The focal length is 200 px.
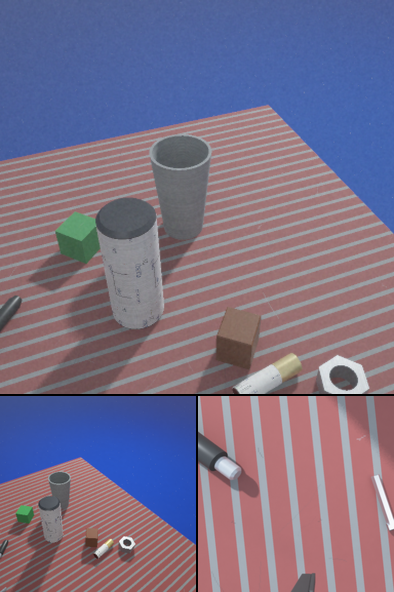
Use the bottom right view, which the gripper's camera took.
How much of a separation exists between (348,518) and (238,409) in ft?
0.328

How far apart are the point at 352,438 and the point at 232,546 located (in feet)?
0.342

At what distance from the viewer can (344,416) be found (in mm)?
128

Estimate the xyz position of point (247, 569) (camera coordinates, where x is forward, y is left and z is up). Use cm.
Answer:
(13.6, 3.1, -4.9)

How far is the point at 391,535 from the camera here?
12.4cm

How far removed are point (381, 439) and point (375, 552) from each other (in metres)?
0.073

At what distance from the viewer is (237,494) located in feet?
0.449

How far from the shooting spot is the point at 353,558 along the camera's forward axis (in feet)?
0.418

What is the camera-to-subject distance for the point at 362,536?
0.127 metres

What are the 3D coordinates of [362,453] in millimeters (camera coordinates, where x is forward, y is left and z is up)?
(127, -43, 26)

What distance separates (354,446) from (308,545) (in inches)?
2.78

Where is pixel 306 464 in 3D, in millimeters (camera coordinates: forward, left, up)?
(131, -7, 19)

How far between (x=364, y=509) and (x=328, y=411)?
0.223 ft

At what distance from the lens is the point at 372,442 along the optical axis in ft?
0.413

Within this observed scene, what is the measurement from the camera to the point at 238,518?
5.39 inches

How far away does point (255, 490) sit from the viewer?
0.445 feet

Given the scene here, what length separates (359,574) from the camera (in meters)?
0.127
